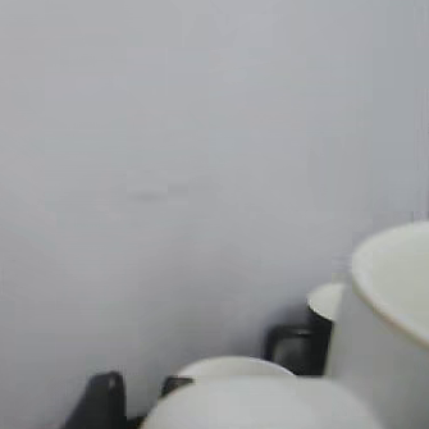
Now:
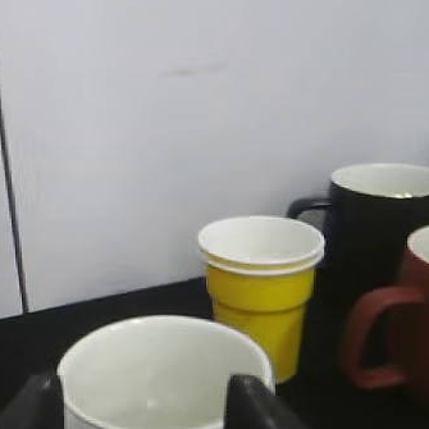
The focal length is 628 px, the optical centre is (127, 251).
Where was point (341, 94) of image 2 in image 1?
[313, 212]
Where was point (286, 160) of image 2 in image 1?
[261, 281]
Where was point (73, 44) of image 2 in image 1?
[36, 181]
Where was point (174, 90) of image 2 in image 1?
[143, 219]
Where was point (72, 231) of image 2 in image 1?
[38, 370]
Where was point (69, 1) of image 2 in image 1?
[30, 140]
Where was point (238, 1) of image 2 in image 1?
[205, 130]
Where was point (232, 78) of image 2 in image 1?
[202, 204]
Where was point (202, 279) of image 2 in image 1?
hidden
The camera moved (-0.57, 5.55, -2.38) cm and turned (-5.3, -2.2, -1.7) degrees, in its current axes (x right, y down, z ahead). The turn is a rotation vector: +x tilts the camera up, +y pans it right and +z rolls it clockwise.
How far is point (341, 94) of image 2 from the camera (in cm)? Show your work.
Match in image 1: (313, 212)
Lens distortion: small
Corrected for the turn = (313, 212) rotated by (5.3, 2.2, 1.7) degrees = (344, 158)
Parallax in y = 158 - 94 = 64 px
Pixels from centre = 158 - 251 = -93 px
Depth = (focal length · move down - pixels from centre · move ahead) / parallax = (628 · 5.55 - (-93) · (-2.38)) / 64 = (3485.4 - 221.34) / 64 = 3264.06 / 64 = 51.0 cm
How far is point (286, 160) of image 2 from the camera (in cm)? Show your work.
Match in image 1: (261, 281)
Lens distortion: small
Corrected for the turn = (261, 281) rotated by (5.3, 2.2, 1.7) degrees = (286, 227)
Parallax in y = 227 - 160 = 67 px
Pixels from centre = 227 - 251 = -24 px
Depth = (focal length · move down - pixels from centre · move ahead) / parallax = (628 · 5.55 - (-24) · (-2.38)) / 67 = (3485.4 - 57.12) / 67 = 3428.28 / 67 = 51.2 cm
